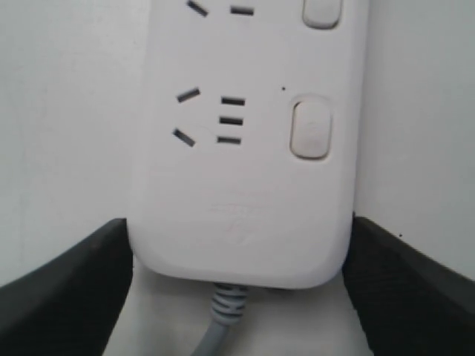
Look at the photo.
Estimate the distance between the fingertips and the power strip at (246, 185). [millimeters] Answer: roughly 26 mm
